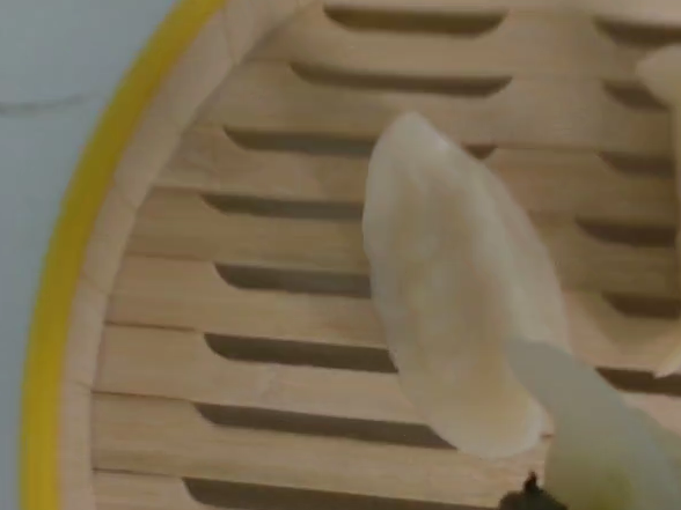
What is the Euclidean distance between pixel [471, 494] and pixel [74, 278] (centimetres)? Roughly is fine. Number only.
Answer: 8
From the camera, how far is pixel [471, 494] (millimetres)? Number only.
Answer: 191
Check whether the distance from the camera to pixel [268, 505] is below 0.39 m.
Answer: yes
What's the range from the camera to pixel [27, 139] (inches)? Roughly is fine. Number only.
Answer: 9
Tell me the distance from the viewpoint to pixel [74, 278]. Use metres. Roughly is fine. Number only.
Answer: 0.17
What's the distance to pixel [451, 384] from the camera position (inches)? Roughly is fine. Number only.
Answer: 7
